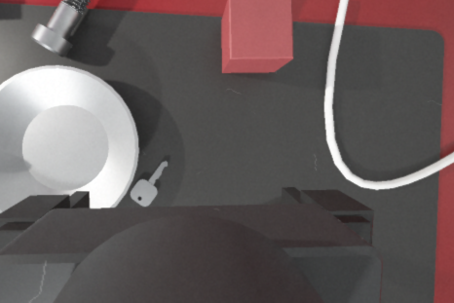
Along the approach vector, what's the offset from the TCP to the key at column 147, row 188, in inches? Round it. 4 inches
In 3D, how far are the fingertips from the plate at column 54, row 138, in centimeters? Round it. 17 centimeters
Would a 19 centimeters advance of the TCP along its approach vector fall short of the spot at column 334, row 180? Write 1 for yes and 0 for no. 0
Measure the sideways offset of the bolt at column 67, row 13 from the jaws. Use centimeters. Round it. 10 centimeters to the left
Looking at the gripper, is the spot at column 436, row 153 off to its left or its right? Right
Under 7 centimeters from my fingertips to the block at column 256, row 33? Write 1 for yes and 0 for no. 0
